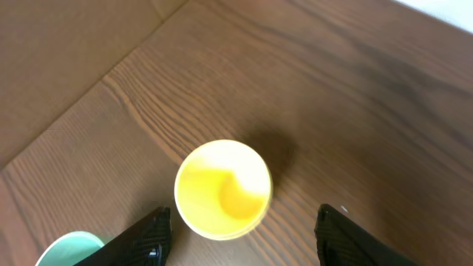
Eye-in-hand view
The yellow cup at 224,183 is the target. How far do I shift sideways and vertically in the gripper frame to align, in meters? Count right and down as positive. [-0.015, 0.095]
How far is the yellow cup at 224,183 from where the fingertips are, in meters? 0.173
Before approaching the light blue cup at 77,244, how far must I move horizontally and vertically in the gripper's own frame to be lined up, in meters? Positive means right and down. [-0.140, 0.107]
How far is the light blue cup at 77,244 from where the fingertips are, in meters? 0.190
